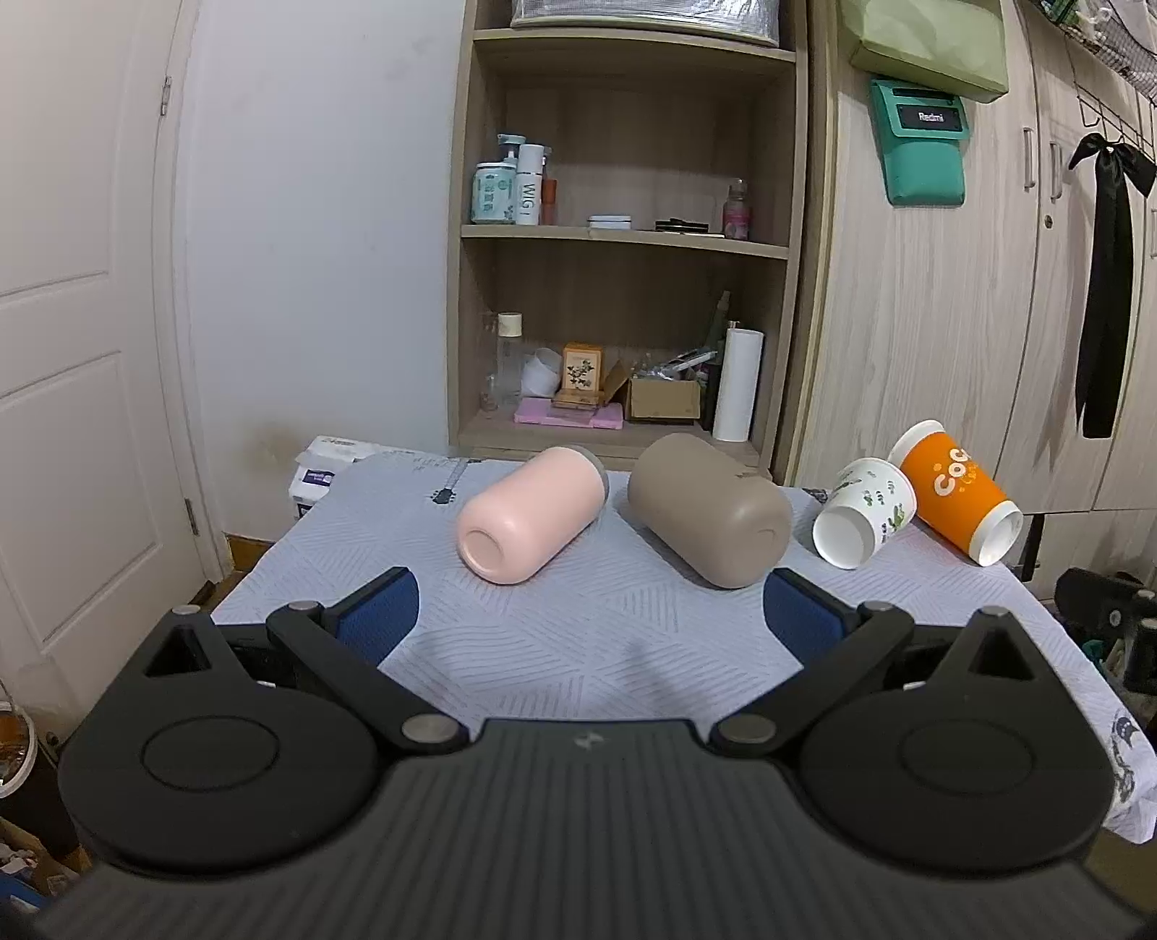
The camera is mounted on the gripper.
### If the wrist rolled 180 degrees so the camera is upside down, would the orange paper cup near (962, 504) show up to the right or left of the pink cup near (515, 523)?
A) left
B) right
A)

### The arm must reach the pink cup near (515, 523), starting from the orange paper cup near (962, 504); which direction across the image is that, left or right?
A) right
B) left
B)

